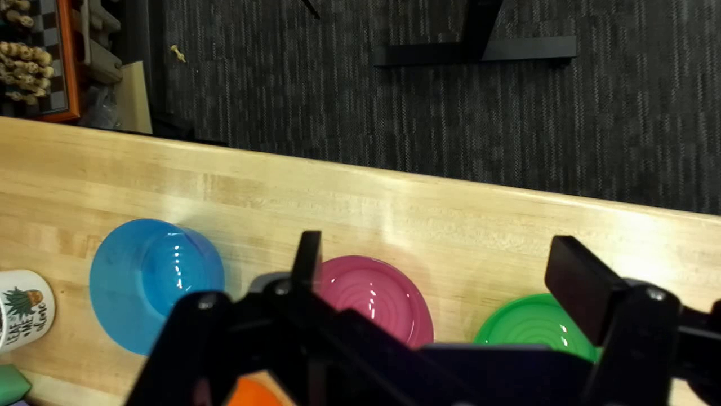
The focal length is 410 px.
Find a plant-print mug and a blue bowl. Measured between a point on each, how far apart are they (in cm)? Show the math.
Plant-print mug: pixel (26, 294), depth ≈ 40.4 cm
Blue bowl: pixel (156, 261), depth ≈ 40.6 cm
Difference across the image ≈ 13.0 cm
Depth difference = 40.6 - 40.4 = 0.2 cm
Straight-line distance = √(difference across the image² + depth difference²) = √(13.0² + 0.2²) = 13.0 cm
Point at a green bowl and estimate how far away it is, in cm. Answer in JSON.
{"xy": [532, 320], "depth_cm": 34.2}
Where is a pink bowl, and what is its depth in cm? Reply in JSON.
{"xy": [361, 285], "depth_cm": 35.6}
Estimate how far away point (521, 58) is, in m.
1.18
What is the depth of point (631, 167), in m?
1.18
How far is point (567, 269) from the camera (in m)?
0.15
